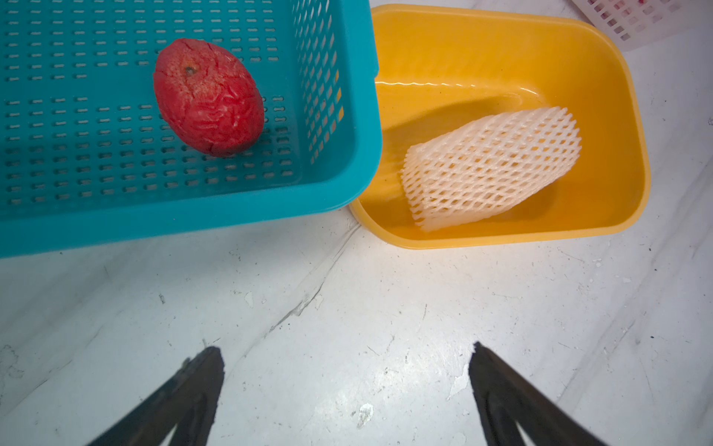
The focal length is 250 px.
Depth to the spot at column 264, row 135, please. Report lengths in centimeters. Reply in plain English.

Along the camera's viewing axis, the spot at column 264, row 135 is 21.7 centimeters out.

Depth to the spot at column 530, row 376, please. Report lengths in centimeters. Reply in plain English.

Along the camera's viewing axis, the spot at column 530, row 376 is 23.0 centimeters out.

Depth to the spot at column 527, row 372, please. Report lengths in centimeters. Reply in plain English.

Along the camera's viewing axis, the spot at column 527, row 372 is 23.0 centimeters out.

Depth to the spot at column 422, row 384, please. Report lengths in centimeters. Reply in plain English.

Along the camera's viewing axis, the spot at column 422, row 384 is 21.5 centimeters out.

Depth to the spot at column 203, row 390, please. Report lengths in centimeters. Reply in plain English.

Along the camera's viewing axis, the spot at column 203, row 390 is 8.0 centimeters out.

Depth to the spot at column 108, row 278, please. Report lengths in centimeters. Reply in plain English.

Along the camera's viewing axis, the spot at column 108, row 278 is 19.0 centimeters out.

